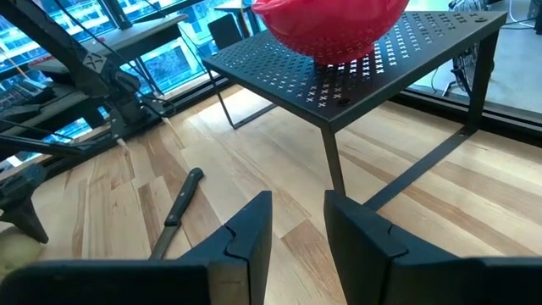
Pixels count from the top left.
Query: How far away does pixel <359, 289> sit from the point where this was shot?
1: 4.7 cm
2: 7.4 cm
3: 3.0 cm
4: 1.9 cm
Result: 2
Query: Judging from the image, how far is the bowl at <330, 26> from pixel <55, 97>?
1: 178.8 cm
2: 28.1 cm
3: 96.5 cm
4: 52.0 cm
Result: 3
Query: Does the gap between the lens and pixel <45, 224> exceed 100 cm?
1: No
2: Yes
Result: 1
